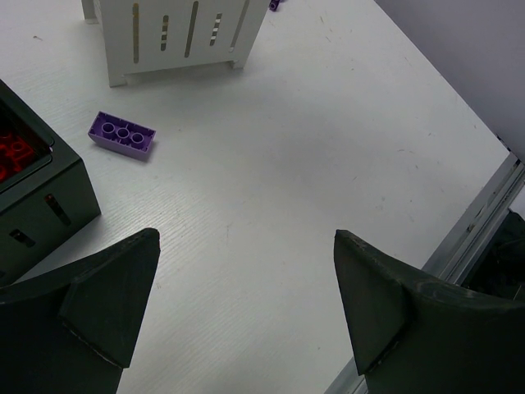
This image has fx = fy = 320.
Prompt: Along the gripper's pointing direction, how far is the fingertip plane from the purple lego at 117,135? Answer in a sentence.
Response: Only counting the approach direction, the purple lego at 117,135 is forward of the fingertip plane by 19.5 cm.

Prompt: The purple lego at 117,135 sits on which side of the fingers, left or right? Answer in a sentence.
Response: With the gripper as reference, the purple lego at 117,135 sits to the left.

